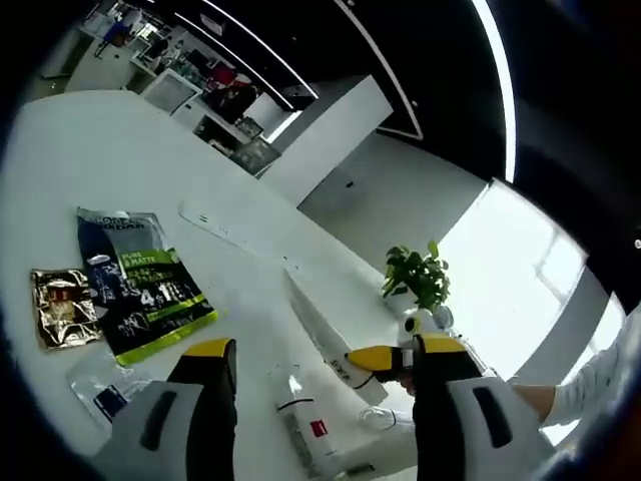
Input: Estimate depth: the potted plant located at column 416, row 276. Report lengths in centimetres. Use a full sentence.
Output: The range from the camera to the potted plant located at column 416, row 276 is 84.5 centimetres.
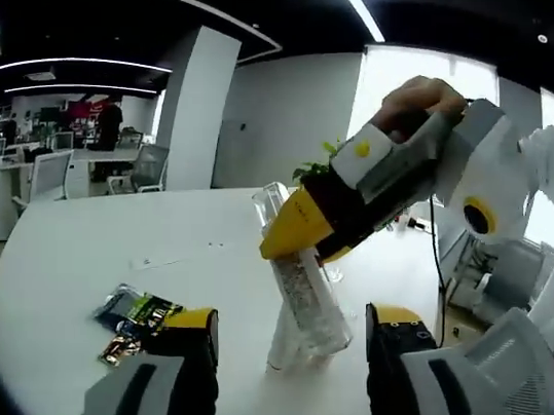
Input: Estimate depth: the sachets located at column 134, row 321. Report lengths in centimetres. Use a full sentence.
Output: The range from the camera to the sachets located at column 134, row 321 is 26.9 centimetres.
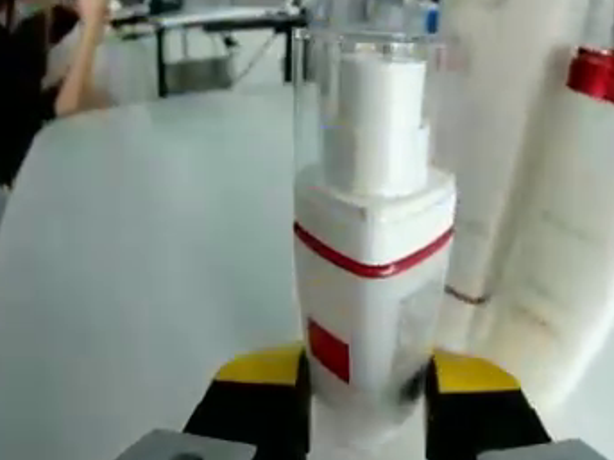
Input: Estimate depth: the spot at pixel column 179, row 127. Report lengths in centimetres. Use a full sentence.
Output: The range from the camera to the spot at pixel column 179, row 127 is 41.8 centimetres.
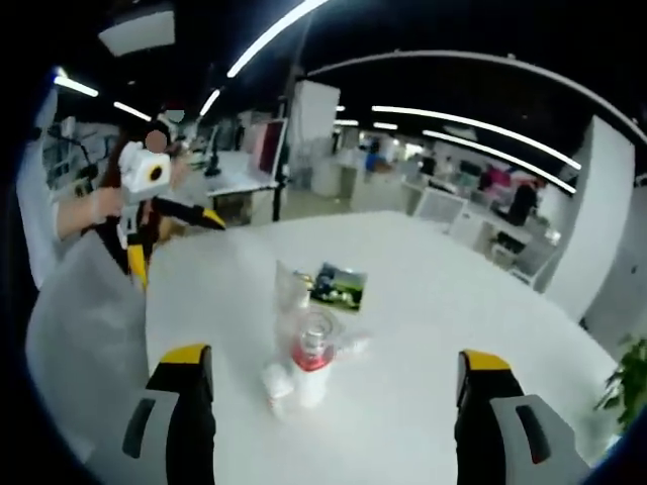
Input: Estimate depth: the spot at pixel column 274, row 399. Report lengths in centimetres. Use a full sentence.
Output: The range from the camera to the spot at pixel column 274, row 399 is 19.8 centimetres.
